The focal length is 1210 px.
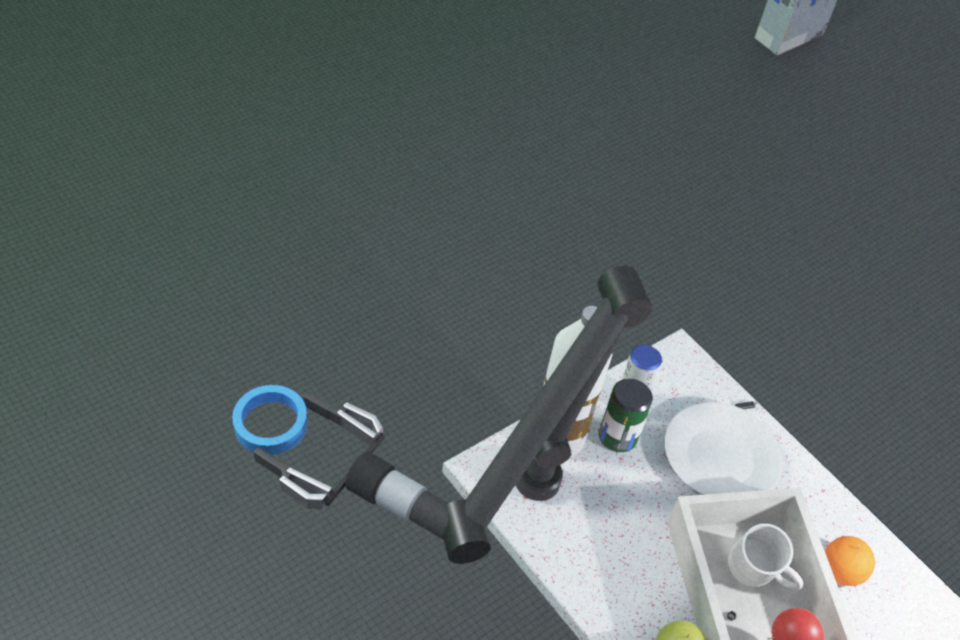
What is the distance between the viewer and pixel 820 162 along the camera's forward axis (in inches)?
140.25

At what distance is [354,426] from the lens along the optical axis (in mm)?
1633

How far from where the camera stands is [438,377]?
2.893 meters

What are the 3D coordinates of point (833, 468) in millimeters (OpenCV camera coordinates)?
(831, 349, 2850)

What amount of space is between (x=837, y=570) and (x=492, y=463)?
62.4cm

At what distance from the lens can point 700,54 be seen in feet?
12.590

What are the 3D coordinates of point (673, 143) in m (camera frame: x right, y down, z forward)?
(0.565, -0.516, 3.543)

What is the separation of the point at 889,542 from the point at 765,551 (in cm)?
22.2

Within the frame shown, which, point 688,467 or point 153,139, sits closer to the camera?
point 688,467

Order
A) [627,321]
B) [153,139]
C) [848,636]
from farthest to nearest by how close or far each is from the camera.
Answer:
[153,139] > [848,636] > [627,321]

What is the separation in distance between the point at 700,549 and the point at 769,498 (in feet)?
0.513

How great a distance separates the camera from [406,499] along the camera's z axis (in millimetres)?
1551

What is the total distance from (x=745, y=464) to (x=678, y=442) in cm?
11.5

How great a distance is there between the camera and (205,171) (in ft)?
10.673

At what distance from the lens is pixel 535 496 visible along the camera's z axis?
189.5 cm

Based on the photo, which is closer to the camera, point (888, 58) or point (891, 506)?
point (891, 506)

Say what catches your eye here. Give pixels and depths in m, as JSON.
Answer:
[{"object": "can", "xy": [625, 415], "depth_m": 1.906}]

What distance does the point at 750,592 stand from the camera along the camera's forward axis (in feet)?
6.046
